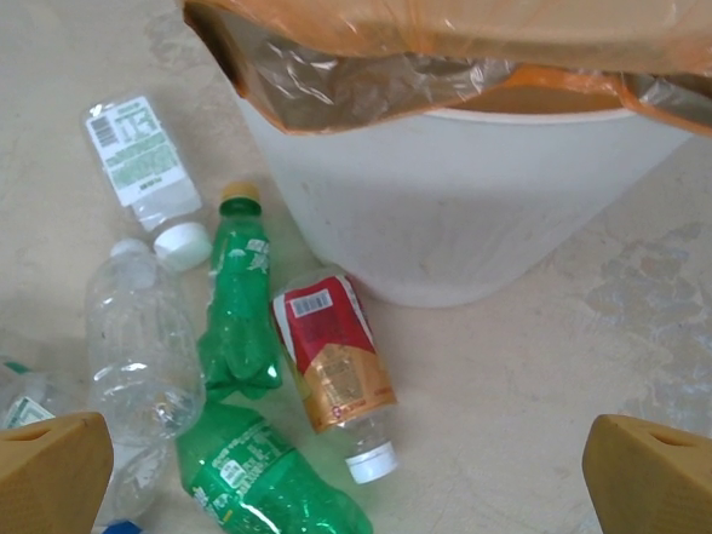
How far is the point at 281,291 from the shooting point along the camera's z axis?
0.31 metres

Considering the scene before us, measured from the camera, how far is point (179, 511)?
315mm

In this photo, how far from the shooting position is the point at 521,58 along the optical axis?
10.1 centimetres

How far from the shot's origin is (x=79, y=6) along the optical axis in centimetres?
48.2

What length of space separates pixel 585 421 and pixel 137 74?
1.585 ft

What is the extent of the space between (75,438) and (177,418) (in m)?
0.20

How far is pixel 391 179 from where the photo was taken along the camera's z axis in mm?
172

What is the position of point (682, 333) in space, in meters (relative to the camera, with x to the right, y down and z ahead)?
(0.237, 0.048, 0.350)

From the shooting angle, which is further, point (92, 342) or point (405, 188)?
point (92, 342)

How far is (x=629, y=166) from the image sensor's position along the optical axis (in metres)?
0.17

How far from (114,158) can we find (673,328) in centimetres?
44.2

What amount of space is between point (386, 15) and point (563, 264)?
318mm

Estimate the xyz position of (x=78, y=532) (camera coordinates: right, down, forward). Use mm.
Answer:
(-50, 48, 84)

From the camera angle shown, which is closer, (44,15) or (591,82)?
(591,82)

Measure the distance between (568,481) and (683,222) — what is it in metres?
0.22

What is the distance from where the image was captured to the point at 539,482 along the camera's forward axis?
1.042 ft

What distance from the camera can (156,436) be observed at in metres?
0.27

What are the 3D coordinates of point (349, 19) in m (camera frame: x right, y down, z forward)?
(-0.001, -0.052, 0.100)

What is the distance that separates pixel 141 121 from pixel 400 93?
1.070 ft

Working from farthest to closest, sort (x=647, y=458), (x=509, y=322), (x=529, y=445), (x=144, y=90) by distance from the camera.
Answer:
(x=144, y=90)
(x=509, y=322)
(x=529, y=445)
(x=647, y=458)

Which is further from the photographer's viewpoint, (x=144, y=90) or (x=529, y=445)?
(x=144, y=90)

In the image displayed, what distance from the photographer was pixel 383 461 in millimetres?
288

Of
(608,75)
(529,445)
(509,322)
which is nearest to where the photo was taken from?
(608,75)
